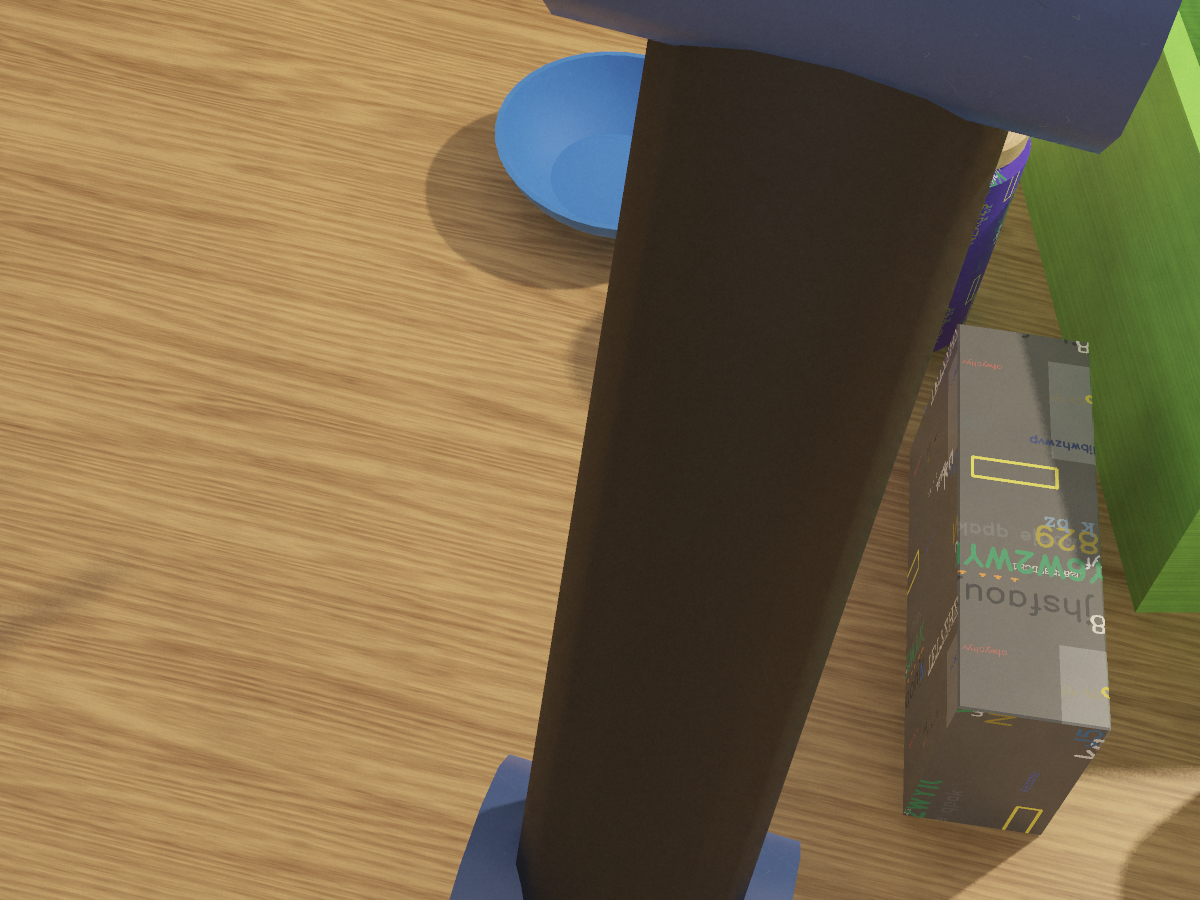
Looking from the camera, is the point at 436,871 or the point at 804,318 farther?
the point at 436,871

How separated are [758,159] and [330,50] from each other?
719 mm

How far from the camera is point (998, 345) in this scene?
76.7 cm

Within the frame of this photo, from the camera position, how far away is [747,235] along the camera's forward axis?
12.57 inches

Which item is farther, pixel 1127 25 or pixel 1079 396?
pixel 1079 396

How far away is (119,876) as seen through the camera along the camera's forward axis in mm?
694

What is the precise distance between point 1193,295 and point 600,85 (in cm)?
35.0

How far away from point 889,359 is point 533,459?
49.3cm

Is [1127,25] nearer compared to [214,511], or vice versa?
[1127,25]

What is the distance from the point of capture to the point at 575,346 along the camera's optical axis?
87.2 centimetres

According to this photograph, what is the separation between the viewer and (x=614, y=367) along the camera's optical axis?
14.50 inches

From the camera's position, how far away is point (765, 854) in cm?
54.4

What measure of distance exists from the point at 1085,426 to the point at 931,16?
503 millimetres

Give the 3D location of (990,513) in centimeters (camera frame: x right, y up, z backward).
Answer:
(15.7, -2.6, -71.4)

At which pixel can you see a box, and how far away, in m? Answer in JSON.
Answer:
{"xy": [1004, 585], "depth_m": 0.694}

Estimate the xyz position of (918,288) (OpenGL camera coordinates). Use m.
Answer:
(0.060, 0.030, -0.332)

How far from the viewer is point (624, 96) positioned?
0.96 metres

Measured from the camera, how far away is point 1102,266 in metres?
0.85
